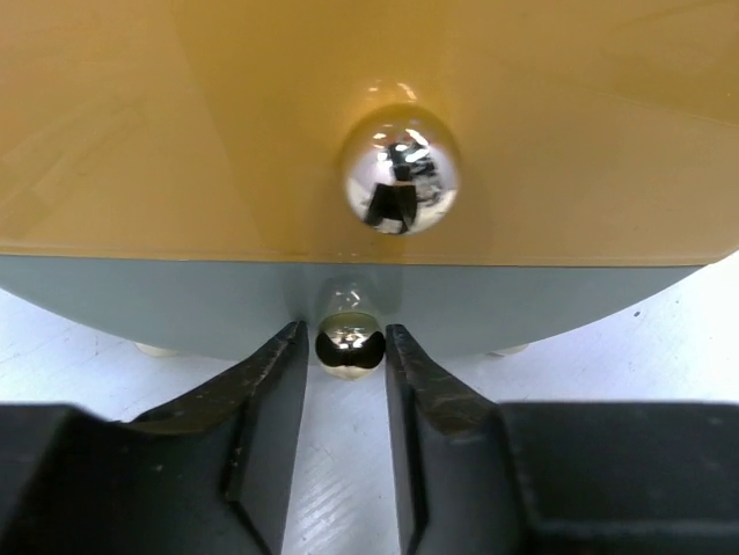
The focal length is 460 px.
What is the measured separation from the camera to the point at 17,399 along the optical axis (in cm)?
18.1

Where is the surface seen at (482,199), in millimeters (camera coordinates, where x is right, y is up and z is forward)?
(27, 19, 110)

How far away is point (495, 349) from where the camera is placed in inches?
6.75

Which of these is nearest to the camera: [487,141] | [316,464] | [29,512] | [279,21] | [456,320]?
[29,512]

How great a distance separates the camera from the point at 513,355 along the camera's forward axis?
22.1 centimetres

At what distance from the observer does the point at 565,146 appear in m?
0.099

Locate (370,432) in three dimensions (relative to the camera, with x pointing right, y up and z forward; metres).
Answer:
(0.000, -0.066, 0.192)

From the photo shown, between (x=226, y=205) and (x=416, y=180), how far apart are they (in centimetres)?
5.0

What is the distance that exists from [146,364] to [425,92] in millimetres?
169

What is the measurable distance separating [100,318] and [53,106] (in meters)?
0.079

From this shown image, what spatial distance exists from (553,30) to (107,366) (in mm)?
202

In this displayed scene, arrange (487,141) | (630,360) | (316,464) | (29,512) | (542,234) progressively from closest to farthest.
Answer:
(29,512) → (487,141) → (542,234) → (316,464) → (630,360)

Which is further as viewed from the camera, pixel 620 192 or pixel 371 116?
pixel 620 192

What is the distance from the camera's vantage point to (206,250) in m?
0.121

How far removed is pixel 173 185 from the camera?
0.104 m

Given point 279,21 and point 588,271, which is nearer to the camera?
point 279,21

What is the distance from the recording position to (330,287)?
0.448 ft

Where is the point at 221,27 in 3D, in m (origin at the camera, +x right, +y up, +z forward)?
(-0.026, 0.044, 0.079)

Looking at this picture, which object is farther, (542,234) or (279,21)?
(542,234)

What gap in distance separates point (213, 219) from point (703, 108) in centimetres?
11.1

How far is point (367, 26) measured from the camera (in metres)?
0.079

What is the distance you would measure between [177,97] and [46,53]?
2.3 cm

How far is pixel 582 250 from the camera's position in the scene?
12.7 cm
